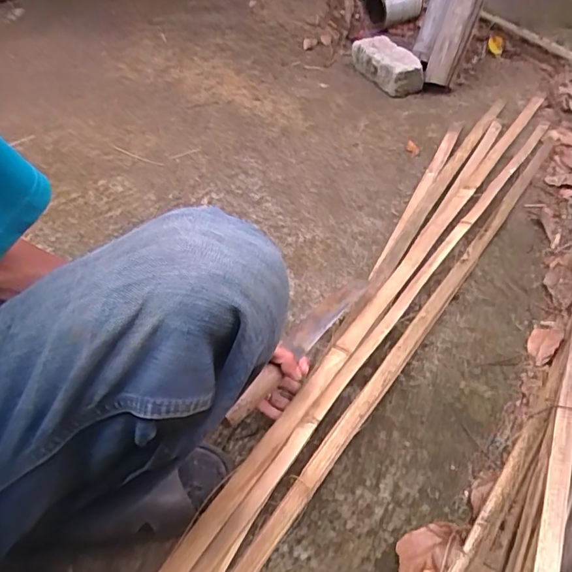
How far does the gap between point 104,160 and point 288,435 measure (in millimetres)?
736

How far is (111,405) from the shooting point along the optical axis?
1.016ft

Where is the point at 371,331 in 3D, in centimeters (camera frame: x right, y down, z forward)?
(11.9, 6.4, 68.8)

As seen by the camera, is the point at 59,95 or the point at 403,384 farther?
the point at 59,95

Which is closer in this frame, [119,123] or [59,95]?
[119,123]

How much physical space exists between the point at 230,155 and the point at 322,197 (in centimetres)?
23.0

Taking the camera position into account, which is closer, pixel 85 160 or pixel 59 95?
pixel 85 160

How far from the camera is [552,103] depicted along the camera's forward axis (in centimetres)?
108.5

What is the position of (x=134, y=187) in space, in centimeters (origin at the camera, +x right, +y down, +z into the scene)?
(-30.1, -19.7, 97.7)

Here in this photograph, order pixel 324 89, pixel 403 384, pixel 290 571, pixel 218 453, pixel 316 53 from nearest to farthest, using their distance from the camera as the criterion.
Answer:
1. pixel 290 571
2. pixel 218 453
3. pixel 403 384
4. pixel 324 89
5. pixel 316 53

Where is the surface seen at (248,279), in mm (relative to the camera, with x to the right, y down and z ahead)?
(-22, -4, 287)

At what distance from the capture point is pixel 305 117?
43.95 inches

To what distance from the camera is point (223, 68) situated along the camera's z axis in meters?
1.26

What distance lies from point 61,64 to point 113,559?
49.64 inches

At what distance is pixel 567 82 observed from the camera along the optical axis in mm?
1126

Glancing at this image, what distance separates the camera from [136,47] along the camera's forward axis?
1444 millimetres

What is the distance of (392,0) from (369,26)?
8.2 cm

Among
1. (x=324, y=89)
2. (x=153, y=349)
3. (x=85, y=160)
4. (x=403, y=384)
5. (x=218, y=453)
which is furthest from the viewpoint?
(x=324, y=89)

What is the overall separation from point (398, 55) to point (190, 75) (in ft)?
1.72

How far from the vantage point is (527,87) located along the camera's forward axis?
3.669 ft

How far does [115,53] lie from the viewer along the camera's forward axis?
133.8cm

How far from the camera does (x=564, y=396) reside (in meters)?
0.57

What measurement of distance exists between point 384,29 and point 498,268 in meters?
0.89
